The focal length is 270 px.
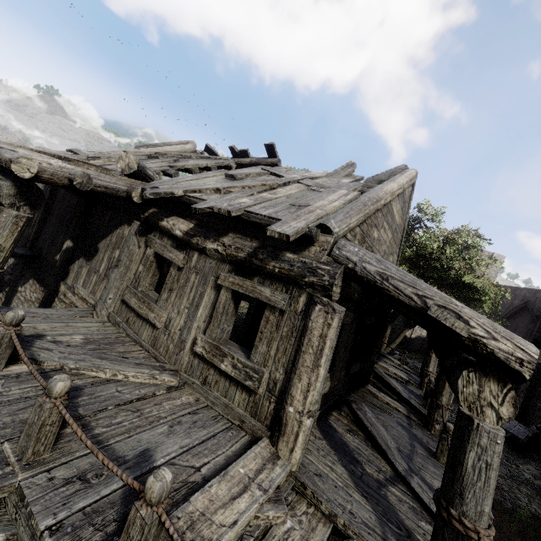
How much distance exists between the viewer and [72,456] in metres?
2.70

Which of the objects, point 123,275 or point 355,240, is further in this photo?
point 123,275

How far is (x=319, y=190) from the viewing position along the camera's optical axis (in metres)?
5.61

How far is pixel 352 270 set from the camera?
3654mm

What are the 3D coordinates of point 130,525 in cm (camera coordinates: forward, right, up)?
(192, -100, -181)

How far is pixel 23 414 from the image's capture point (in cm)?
294

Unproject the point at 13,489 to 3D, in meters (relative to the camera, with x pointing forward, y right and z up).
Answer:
(2.33, -2.22, -1.88)

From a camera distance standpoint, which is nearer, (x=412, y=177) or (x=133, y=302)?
(x=133, y=302)

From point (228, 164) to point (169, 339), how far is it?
626cm

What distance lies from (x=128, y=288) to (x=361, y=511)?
5.45 meters

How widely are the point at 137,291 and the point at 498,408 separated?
237 inches

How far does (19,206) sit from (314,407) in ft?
18.4

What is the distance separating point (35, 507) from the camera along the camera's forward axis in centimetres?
219

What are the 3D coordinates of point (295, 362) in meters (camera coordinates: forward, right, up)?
(3.70, 0.34, -1.25)

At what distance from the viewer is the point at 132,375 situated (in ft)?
13.5

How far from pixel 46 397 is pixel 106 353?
6.48 ft

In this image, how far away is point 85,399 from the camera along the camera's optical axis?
3.45 meters

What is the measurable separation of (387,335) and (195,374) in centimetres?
1822

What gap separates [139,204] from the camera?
620 centimetres

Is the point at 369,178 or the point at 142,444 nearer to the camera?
the point at 142,444

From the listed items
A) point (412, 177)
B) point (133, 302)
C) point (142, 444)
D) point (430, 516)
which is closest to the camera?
point (142, 444)

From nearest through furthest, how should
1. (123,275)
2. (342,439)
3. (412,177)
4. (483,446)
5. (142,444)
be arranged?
(483,446), (142,444), (342,439), (123,275), (412,177)

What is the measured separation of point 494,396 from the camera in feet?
9.49
